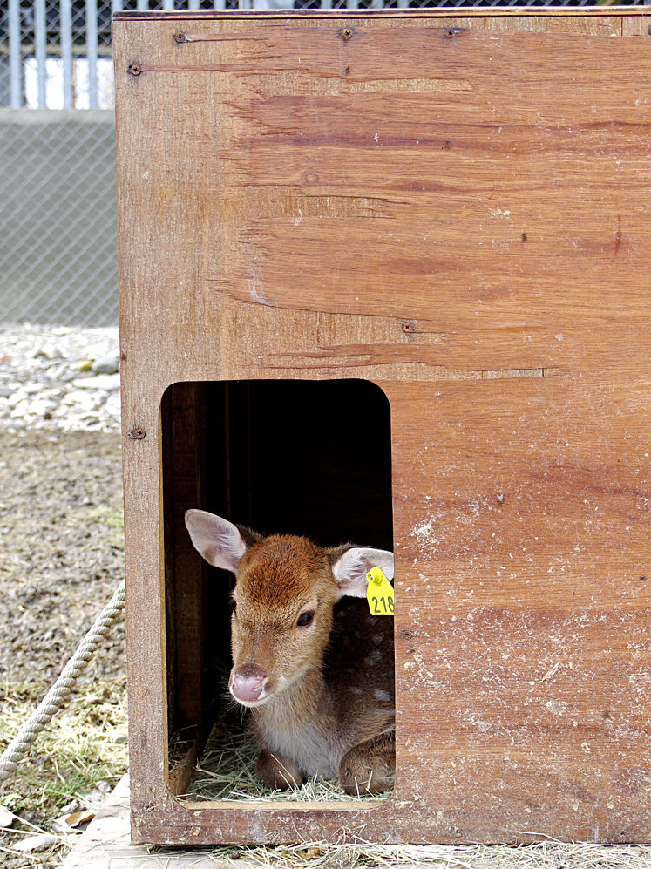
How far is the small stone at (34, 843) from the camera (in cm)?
327.5
